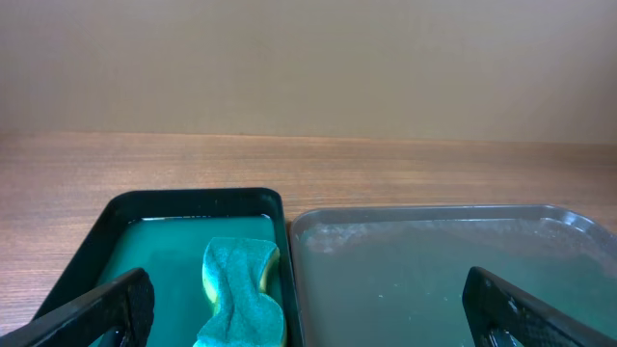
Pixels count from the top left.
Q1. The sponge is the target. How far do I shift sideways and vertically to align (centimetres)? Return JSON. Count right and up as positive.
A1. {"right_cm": -4.7, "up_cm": -13.0}

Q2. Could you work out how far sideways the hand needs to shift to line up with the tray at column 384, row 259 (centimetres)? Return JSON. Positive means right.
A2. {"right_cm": 8.2}

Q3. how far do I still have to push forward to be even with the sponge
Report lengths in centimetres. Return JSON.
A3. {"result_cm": 8.9}

